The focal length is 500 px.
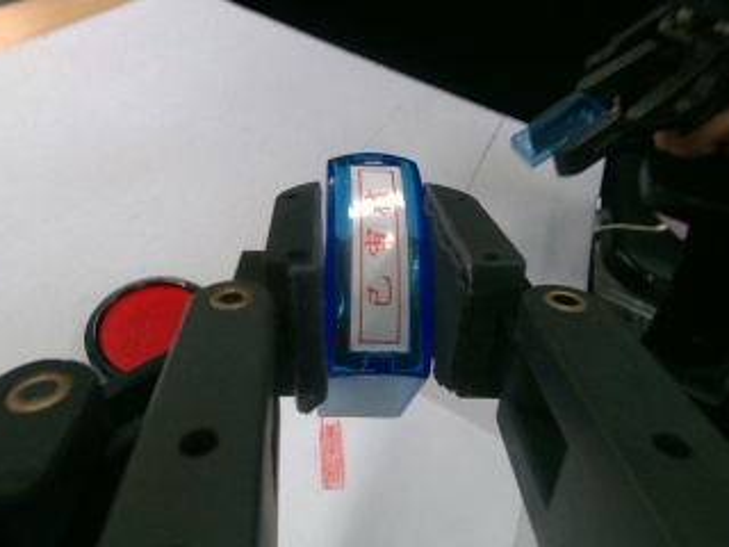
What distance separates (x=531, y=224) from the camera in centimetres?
39.9

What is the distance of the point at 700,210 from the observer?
1.122ft

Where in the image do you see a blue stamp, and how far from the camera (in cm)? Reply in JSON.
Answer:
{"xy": [374, 258], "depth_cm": 9.1}

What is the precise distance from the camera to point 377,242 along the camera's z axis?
9.1 cm

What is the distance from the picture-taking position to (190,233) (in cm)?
30.7

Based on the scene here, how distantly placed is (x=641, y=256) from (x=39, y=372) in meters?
0.869

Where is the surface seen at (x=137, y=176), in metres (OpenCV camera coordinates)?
(-0.155, -0.066, 0.330)

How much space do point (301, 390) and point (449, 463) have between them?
0.183 metres

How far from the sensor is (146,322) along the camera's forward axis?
0.246 metres

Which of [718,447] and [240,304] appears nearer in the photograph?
[718,447]

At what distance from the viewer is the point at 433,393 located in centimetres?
27.4

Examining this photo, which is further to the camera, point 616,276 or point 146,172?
point 616,276

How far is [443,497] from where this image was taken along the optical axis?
237mm

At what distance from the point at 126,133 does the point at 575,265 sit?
0.348 metres

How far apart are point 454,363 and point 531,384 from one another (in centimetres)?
1.5

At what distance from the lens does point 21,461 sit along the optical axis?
48mm

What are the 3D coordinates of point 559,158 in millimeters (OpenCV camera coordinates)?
(114, -68, 297)

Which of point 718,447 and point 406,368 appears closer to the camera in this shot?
point 718,447
